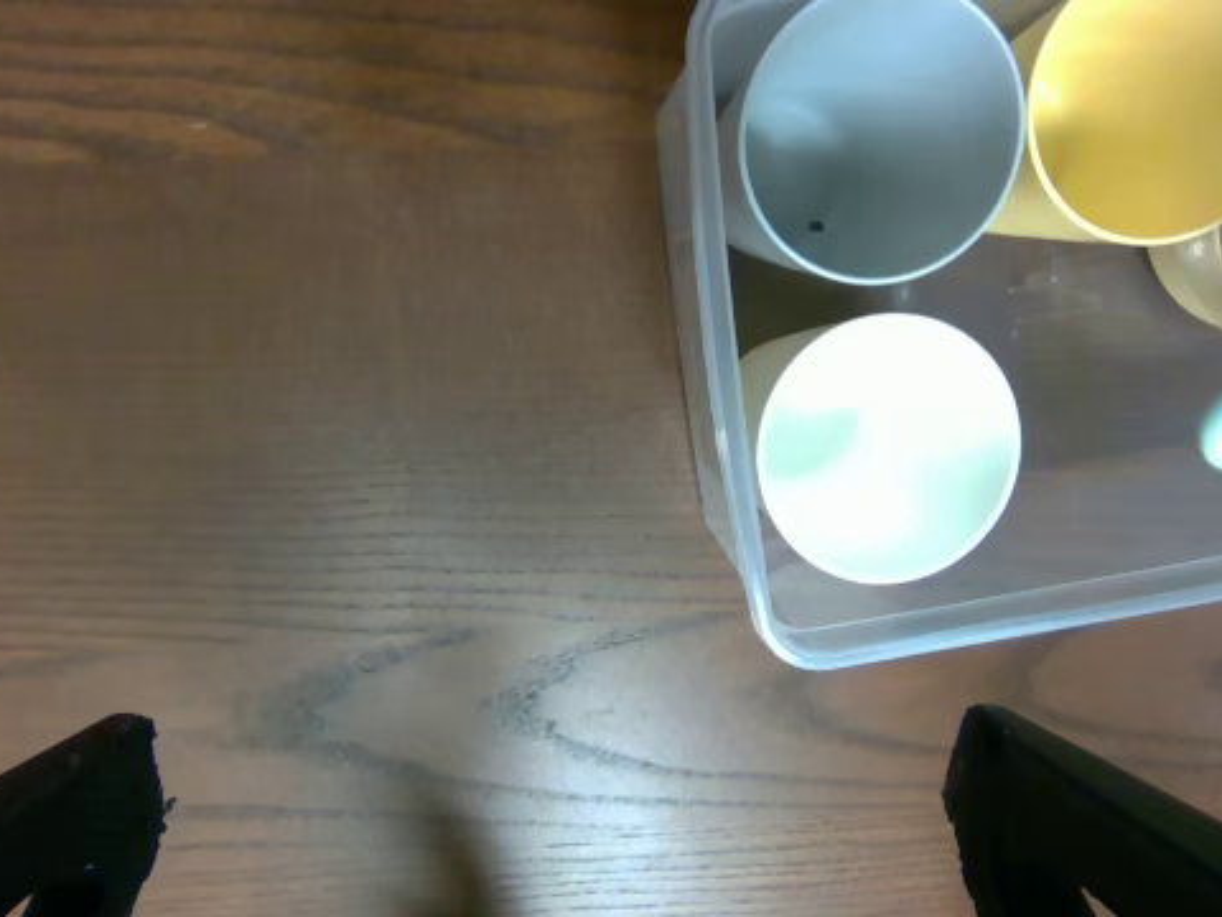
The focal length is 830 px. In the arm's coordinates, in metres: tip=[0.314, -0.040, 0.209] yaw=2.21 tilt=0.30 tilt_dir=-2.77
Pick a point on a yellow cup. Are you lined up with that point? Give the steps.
Yellow cup: pixel (1174, 80)
Spot straight below the gripper: (489, 450)
Gap right in the image ~ 0.193 m
Gap up in the image ~ 0.118 m
Image right, in the arm's axes = (cos(yaw), sin(yaw)) = (cos(2.21), sin(2.21)) = (-0.597, 0.803)
Image up, in the arm's axes = (-sin(yaw), cos(yaw)) = (-0.803, -0.597)
Move = gap right * image right + gap up * image up = 0.193 * (-0.597, 0.803) + 0.118 * (-0.803, -0.597) = (-0.210, 0.085) m
Target = tip + move = (0.314, -0.040) + (-0.210, 0.085) = (0.104, 0.045) m
Distance to move = sqrt((-0.210)**2 + 0.085**2) = 0.227 m
Lined up (within 0.02 m)? 0.227 >= 0.02, so no
